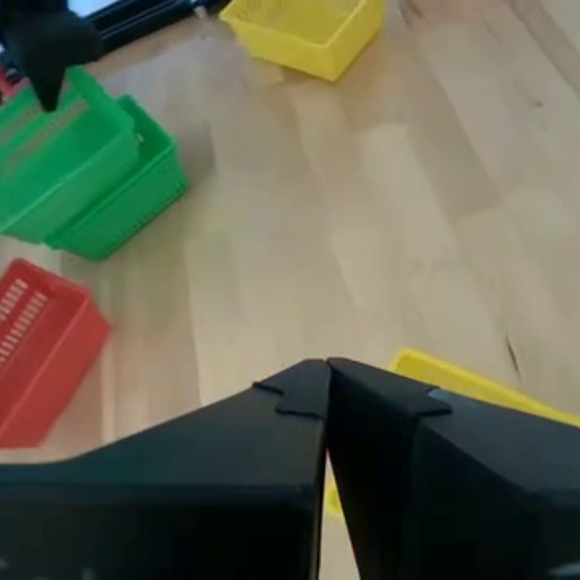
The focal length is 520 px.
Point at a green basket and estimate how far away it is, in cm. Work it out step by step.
Position in the image: (33, 168)
Edges: (1, 106), (84, 207)
Apparent size = √((84 - 1)² + (207 - 106)²) = 131 px
Physical size ≈ 12.2 cm
Depth = focal length · physical size / apparent size = 520 · 12.2 / 131 = 48.4 cm
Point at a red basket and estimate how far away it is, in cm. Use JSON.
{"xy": [4, 381], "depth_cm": 50.6}
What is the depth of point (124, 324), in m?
0.495
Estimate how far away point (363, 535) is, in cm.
7.8
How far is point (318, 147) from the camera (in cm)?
52.1
